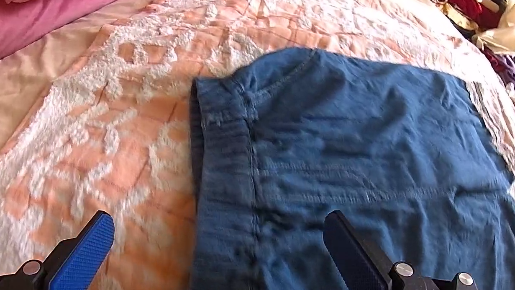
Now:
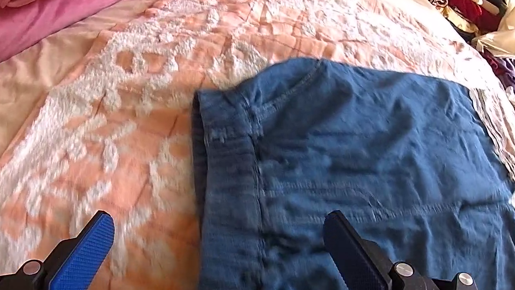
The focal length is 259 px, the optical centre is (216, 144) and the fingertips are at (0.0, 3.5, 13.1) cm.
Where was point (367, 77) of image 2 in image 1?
[361, 67]
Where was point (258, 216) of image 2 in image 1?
[252, 193]
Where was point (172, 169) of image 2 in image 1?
[171, 151]
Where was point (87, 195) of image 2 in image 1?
[88, 175]
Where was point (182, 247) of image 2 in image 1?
[179, 223]
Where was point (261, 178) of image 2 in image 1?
[255, 158]
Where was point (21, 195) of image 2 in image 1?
[25, 178]
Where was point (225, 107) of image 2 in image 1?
[221, 93]
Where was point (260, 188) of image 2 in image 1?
[254, 167]
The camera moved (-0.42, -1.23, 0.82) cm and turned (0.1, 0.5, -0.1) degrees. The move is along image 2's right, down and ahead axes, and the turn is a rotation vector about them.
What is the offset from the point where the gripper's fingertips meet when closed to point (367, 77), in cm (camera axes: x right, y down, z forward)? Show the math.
Same point in image 1: (361, 67)
Lens distortion: too large to triangulate
Estimated depth: about 23.5 cm
Right of the camera: about 16.0 cm
Down from the camera: about -7.1 cm
From the fingertips = (right, down, depth) - fingertips = (16.0, -7.1, 23.5) - (0.0, 3.5, 13.1) = (16.0, -10.6, 10.4) cm
Between the fingers? no
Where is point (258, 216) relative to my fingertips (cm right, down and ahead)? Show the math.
Same point in image 1: (252, 193)
Lens distortion: small
Corrected for the turn = (252, 193) rotated by (-0.1, -0.5, 0.1) degrees = (250, 193)
Parallax in y = 193 - 216 = -23 px
Pixels from centre = 193 - 144 = 49 px
Depth = (focal length * move down - pixels from centre * move ahead) / parallax = (259 * (-1.23) - 49 * 0.82) / (-23) = (-318.57 - 40.18) / (-23) = -358.75 / (-23) = 15.6 cm
Right of the camera: about 2.6 cm
Down from the camera: about 4.5 cm
From the fingertips = (right, down, depth) - fingertips = (2.6, 4.5, 15.6) - (0.0, 3.5, 13.1) = (2.6, 1.0, 2.5) cm
Between the fingers? no
